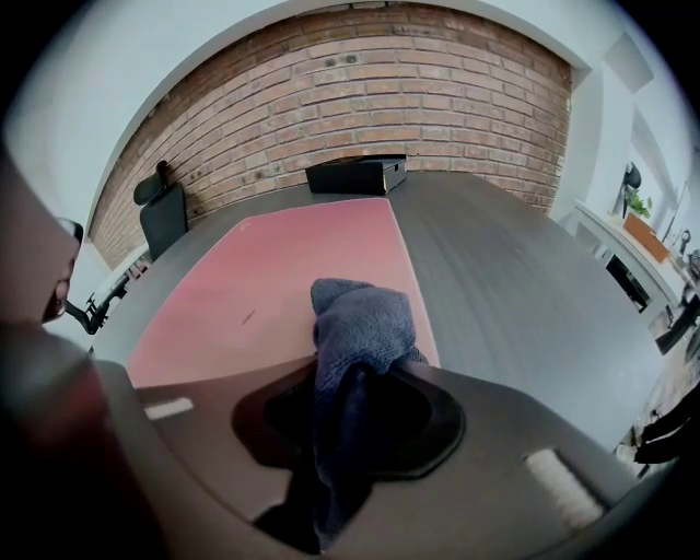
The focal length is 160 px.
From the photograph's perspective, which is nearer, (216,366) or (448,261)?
(216,366)

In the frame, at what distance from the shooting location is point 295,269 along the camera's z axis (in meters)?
0.208

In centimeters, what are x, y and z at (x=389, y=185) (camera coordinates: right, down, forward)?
(10.3, -22.5, 38.4)

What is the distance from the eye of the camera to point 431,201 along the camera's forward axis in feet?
1.030

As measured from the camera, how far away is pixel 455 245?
0.199 metres

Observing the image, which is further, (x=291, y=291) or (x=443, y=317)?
(x=291, y=291)

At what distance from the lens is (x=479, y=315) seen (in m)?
0.124

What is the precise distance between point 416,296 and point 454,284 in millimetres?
46

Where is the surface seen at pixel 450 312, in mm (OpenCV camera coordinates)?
(90, 35, 133)

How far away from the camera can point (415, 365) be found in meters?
0.080

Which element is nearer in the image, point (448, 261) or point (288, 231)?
point (448, 261)

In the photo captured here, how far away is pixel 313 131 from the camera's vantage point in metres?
0.488

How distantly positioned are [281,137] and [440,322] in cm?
75.6

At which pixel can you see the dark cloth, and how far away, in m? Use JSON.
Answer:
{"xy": [361, 316], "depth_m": 0.094}

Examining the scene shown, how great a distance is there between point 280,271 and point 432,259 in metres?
0.193

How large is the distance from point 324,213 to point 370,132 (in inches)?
16.85

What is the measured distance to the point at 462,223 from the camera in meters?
0.238

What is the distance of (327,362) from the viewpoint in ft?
0.266
